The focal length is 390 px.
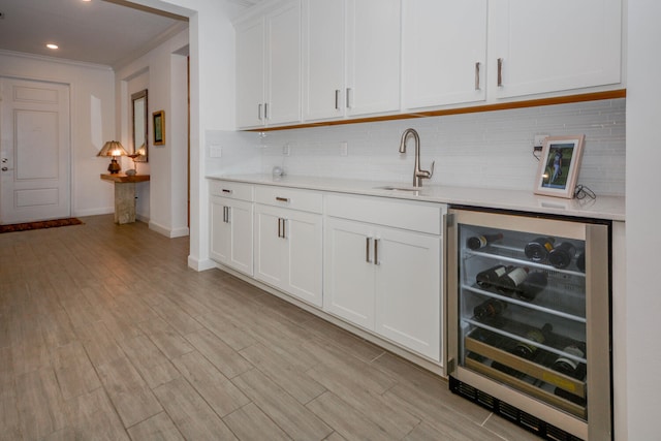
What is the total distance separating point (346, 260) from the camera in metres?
2.39

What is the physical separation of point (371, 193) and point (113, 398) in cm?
163

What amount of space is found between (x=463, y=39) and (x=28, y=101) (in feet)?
24.0

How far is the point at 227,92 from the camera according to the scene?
153 inches

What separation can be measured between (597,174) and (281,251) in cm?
203

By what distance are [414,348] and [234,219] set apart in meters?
2.05

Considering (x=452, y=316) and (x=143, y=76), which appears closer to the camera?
(x=452, y=316)

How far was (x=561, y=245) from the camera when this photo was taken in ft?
4.96

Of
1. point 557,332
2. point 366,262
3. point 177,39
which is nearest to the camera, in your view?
point 557,332

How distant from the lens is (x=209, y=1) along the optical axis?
3648 mm

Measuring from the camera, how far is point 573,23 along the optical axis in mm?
1642

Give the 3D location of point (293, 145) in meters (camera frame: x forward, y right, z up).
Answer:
(3.77, -0.36, 0.74)

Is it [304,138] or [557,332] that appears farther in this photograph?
[304,138]

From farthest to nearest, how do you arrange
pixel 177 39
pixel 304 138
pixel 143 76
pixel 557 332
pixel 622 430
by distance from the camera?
pixel 143 76 > pixel 177 39 > pixel 304 138 > pixel 557 332 > pixel 622 430

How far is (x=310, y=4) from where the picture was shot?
2.91 metres

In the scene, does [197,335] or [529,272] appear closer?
[529,272]

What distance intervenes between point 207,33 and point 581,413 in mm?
3951

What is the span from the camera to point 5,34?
5.28 meters

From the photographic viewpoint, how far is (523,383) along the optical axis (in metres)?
1.64

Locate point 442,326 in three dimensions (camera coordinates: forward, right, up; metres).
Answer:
(1.89, 0.55, -0.52)

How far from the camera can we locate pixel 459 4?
2014 mm

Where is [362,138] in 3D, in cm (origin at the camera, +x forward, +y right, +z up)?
(307, 25, 65)

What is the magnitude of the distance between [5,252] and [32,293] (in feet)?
6.18
